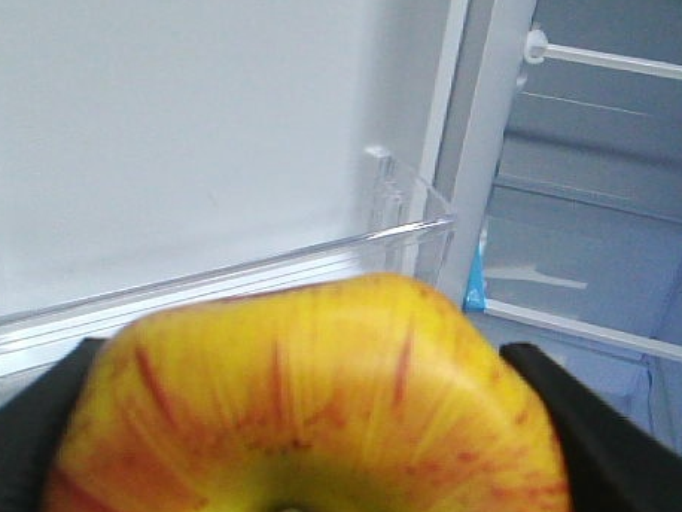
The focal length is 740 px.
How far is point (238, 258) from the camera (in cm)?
47.1
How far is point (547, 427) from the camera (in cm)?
9.0
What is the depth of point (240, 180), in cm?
44.2
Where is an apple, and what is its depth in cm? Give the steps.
Pixel: (329, 435)
Opposite edges: (66, 432), (553, 432)
Size in the image = 553 - 66 = 487 px
Actual size: about 5.8 cm
Distance from the camera = focal length * actual size / size in the image = 740 * 5.8 / 487 = 8.8 cm
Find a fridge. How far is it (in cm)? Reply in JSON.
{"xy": [140, 96], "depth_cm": 38.0}
